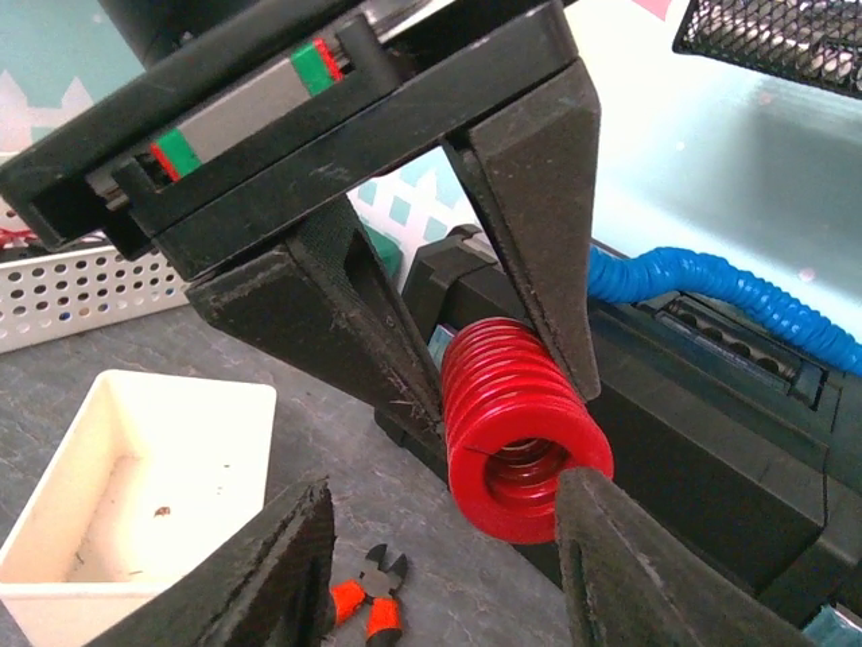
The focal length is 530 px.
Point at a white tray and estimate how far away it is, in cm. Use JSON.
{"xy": [135, 485], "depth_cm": 34.2}
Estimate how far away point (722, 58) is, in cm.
25.3
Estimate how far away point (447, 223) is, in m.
0.605
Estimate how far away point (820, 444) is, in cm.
25.9
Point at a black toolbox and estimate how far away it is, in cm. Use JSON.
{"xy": [701, 432], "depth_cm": 26.5}
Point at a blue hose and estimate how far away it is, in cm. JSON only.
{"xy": [749, 293], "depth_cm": 36.5}
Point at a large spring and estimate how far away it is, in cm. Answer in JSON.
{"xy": [519, 432], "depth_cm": 9.1}
